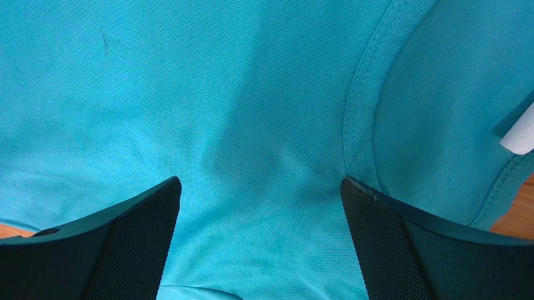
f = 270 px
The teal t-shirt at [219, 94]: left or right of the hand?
left
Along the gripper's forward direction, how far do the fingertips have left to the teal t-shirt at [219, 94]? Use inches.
~1.2 inches
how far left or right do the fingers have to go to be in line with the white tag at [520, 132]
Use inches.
right: 4.5 inches
